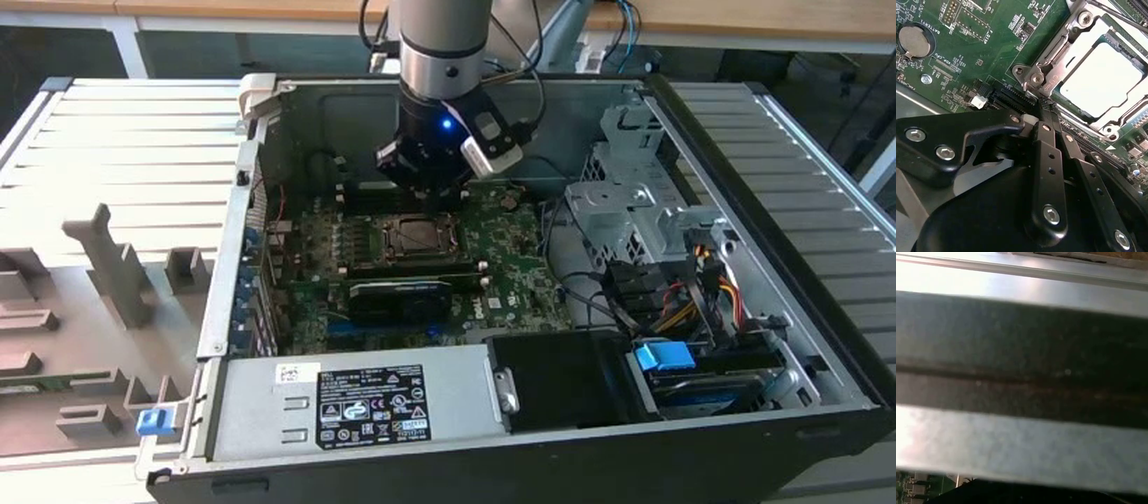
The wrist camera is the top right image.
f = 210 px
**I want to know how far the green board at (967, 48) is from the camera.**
Roughly 14.0 cm from the viewpoint.

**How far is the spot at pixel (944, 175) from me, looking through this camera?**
Approximately 6.9 cm.

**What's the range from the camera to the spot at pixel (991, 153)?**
Maybe 11.0 cm.

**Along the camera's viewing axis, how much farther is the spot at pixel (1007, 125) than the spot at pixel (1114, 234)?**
I'd say 4.1 cm.

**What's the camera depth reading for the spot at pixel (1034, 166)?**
It's 8.3 cm away.

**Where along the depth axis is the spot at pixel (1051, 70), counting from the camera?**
Roughly 13.5 cm.

